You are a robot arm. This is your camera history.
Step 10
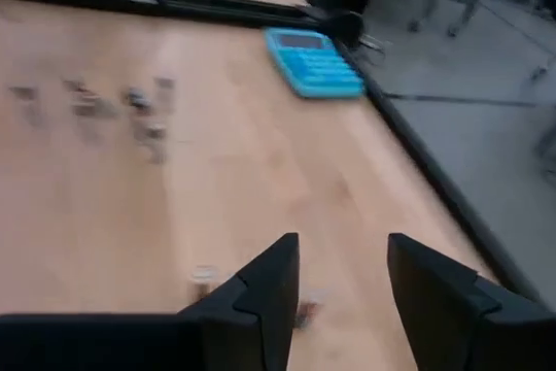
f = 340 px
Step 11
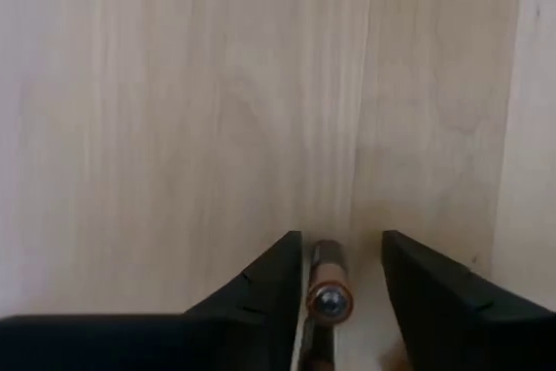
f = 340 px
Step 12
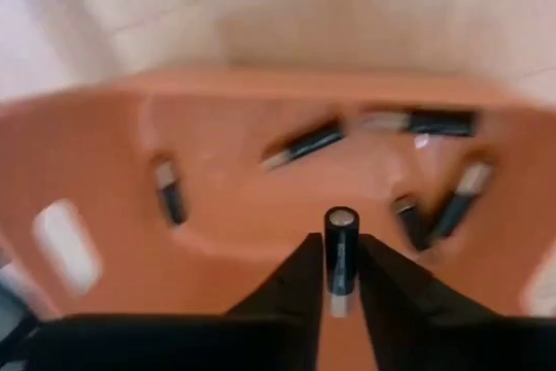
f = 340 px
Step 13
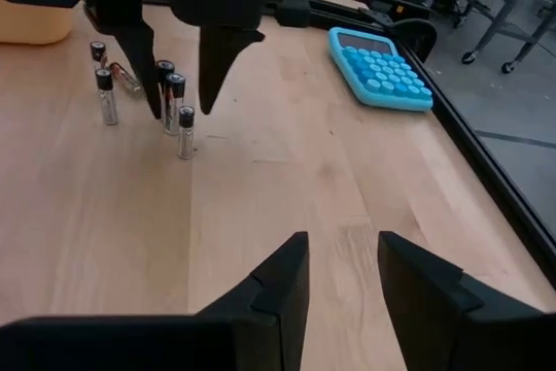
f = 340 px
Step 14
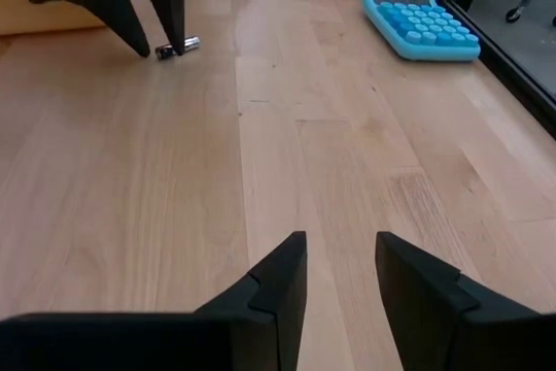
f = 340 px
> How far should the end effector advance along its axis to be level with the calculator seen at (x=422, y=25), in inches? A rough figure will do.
13
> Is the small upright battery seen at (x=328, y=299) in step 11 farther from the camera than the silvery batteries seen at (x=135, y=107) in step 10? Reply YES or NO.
NO
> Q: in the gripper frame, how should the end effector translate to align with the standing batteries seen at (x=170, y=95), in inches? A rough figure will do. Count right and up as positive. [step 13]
-4, 1
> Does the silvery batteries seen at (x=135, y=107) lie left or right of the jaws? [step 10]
left
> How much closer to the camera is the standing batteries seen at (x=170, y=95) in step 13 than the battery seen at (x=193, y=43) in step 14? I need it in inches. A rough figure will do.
3
